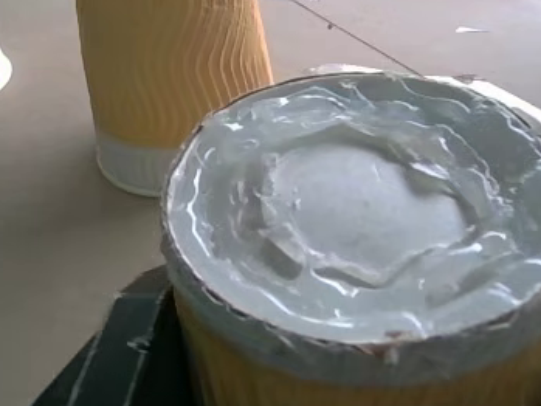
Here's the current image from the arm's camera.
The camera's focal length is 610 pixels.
In this image, the depth of the surface at column 265, row 169 is roughly 7.8cm.
The z-distance from the camera to the surface at column 183, row 368 is 8.0cm.
Ranking the surface at column 28, row 301 and the surface at column 453, row 147 by depth, the farther comes out as the surface at column 28, row 301.
The surface at column 464, row 259 has a depth from the camera of 6.5cm.
The z-distance from the camera to the surface at column 234, row 33 is 19.6cm.
The surface at column 540, row 152 sits 7.3cm from the camera.
The distance from the surface at column 265, row 169 to the surface at column 183, row 368 is 2.8cm.
